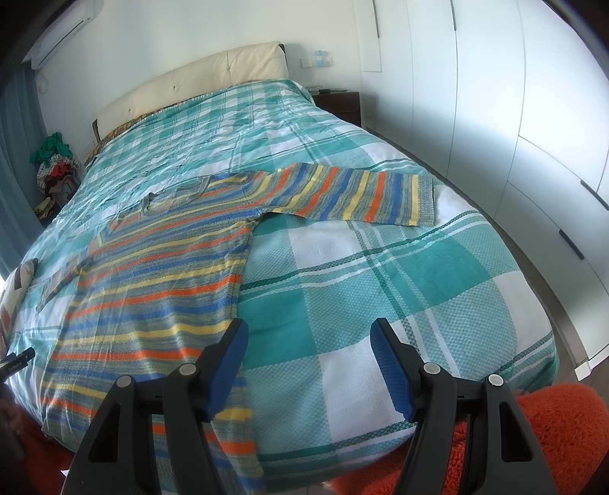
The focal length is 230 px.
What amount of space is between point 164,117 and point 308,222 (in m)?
1.621

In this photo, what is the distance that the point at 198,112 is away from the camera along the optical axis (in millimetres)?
1161

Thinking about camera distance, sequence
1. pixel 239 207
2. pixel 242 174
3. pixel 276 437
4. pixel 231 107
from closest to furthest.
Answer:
pixel 276 437 → pixel 239 207 → pixel 242 174 → pixel 231 107

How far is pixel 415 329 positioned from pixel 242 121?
113.7cm

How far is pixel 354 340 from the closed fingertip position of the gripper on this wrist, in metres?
0.067

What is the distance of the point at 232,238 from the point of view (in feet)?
0.960

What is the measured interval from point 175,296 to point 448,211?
1.128 ft

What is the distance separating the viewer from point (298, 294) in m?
0.223

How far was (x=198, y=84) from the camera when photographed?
1.187 metres

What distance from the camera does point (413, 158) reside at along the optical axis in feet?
4.444

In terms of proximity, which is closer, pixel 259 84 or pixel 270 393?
pixel 270 393

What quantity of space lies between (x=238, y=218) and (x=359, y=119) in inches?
65.12

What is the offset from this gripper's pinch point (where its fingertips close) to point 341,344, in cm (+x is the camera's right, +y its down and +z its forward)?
(2.6, 3.0, 5.0)

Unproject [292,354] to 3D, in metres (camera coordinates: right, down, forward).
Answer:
(-0.012, 0.076, 0.181)

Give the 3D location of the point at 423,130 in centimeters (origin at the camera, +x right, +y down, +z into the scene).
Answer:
(69.9, -79.6, 113.3)

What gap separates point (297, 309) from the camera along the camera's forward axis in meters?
0.211

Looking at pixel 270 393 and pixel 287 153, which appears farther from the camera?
pixel 287 153

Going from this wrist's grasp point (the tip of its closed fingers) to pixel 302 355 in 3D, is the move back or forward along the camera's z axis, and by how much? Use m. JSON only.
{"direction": "forward", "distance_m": 0.050}

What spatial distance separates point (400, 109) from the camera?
49.51 inches

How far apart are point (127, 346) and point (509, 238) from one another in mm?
1245

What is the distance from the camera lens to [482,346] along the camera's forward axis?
13.3 centimetres

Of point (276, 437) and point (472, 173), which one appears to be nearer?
point (276, 437)

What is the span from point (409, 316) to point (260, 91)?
1583mm

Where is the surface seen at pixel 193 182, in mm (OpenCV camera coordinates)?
(-251, -173, 451)

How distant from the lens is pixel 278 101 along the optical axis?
111.6cm

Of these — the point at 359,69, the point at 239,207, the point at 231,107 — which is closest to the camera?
the point at 239,207

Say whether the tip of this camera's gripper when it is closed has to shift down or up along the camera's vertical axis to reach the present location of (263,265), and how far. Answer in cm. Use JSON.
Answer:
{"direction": "up", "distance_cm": 3.2}
